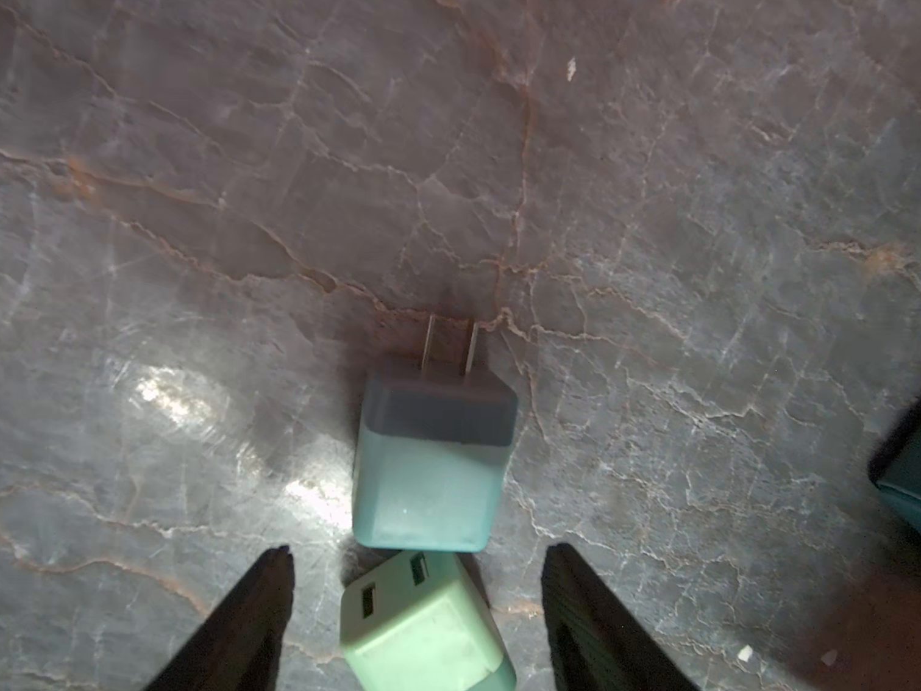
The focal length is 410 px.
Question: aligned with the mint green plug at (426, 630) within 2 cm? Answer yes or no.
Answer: No.

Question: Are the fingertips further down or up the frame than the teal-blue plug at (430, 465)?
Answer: The fingertips are further down in the frame.

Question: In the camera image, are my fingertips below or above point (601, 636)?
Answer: The fingertips appear above point (601, 636) in the camera image.

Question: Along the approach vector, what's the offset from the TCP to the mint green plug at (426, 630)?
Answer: In the pointing direction, the distance still to close between the jaws and the mint green plug at (426, 630) is 7 mm.

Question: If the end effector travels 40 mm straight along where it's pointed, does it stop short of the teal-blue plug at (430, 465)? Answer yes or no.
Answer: No.

